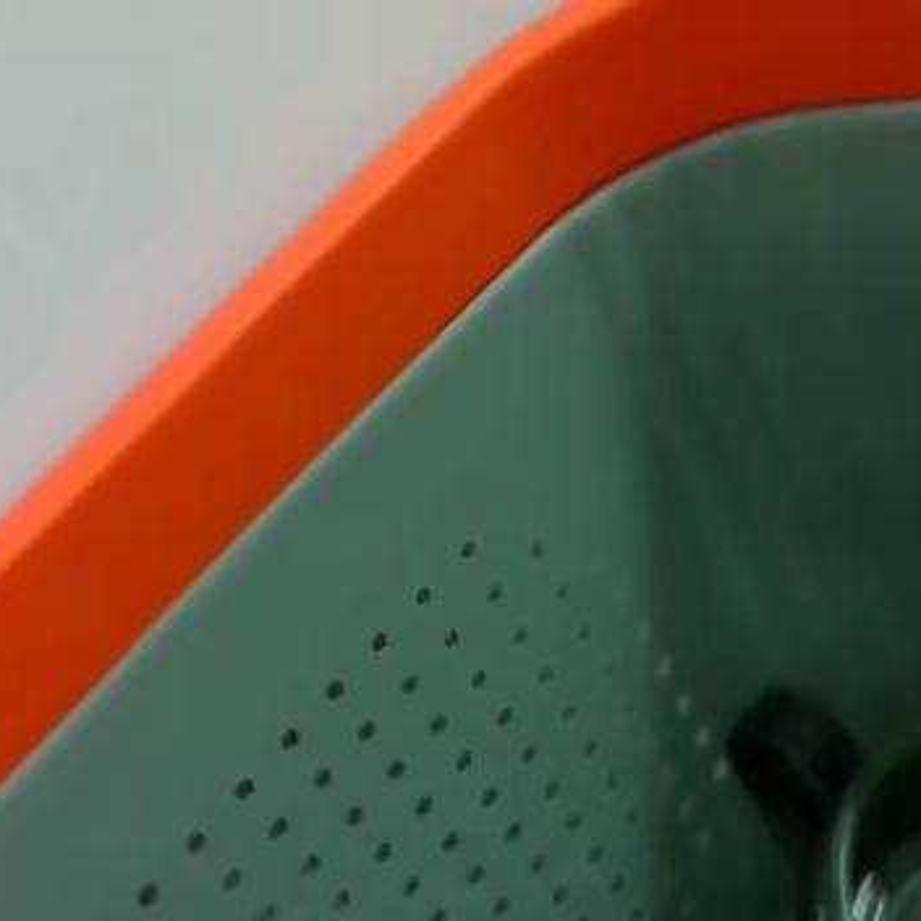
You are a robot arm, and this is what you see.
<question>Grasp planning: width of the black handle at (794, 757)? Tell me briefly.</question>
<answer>The black handle at (794, 757) measures 2.2 cm across.</answer>
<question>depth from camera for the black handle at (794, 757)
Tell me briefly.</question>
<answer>From the lens, the black handle at (794, 757) is about 28.3 cm away.</answer>
